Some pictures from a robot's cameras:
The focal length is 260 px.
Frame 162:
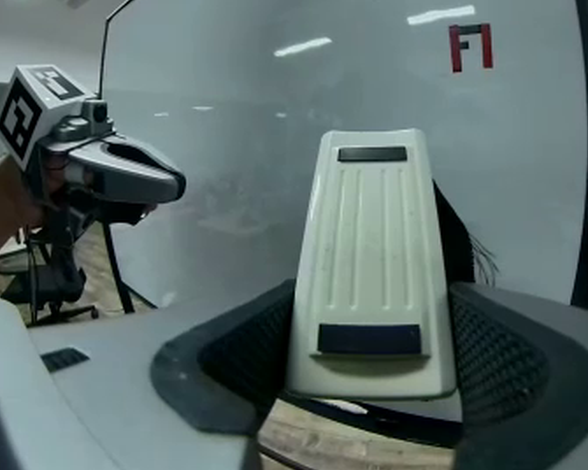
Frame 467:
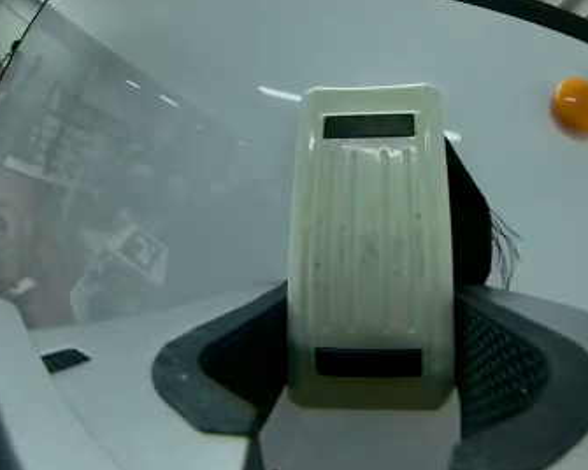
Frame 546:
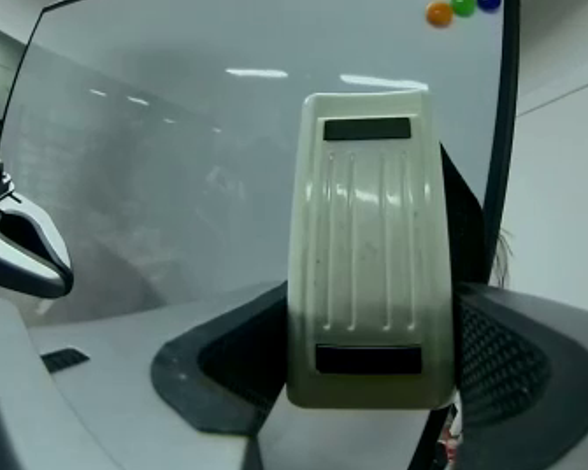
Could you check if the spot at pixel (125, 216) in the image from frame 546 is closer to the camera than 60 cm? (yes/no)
yes

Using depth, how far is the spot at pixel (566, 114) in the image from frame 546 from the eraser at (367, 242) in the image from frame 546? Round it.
Close to 154 cm.

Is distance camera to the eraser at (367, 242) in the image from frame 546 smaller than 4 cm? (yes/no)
no

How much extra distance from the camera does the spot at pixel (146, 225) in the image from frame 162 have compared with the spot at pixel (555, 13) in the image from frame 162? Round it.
58 cm.

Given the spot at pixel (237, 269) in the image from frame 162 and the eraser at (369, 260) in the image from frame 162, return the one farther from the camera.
The farther one is the spot at pixel (237, 269) in the image from frame 162.

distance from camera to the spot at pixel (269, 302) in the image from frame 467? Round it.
Estimated at 9 cm.

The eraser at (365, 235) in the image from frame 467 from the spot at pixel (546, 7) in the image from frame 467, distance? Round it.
It's about 17 cm.

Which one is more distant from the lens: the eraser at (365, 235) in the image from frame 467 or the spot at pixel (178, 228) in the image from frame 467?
The farther one is the spot at pixel (178, 228) in the image from frame 467.

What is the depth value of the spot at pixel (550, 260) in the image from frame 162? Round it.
I'd say 22 cm.

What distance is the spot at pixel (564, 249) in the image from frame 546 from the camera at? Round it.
Its depth is about 84 cm.

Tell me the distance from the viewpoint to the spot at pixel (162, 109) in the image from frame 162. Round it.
The depth is 54 cm.

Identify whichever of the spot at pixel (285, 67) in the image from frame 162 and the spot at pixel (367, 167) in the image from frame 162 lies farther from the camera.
The more distant is the spot at pixel (285, 67) in the image from frame 162.

